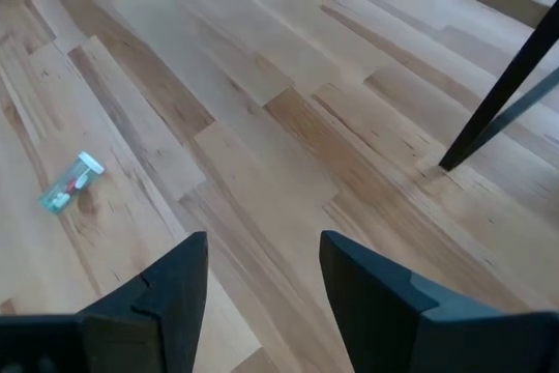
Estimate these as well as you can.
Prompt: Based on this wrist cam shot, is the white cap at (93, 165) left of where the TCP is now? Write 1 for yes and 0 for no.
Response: 1

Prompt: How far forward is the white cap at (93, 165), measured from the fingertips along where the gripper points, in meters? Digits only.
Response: 0.219

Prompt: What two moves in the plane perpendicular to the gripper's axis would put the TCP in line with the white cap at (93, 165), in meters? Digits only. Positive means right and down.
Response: (-0.153, 0.039)

